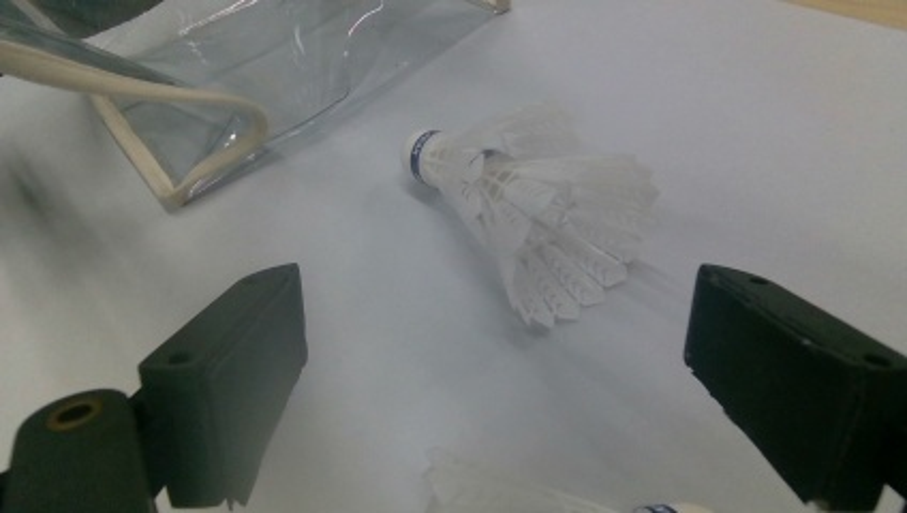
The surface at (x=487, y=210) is 3.3 cm above the work surface.
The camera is 16.0 cm above the work surface.
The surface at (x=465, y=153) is 3.2 cm above the work surface.
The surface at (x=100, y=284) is 0.0 cm above the work surface.
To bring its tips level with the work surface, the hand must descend 6.3 cm.
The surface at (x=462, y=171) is 2.9 cm above the work surface.
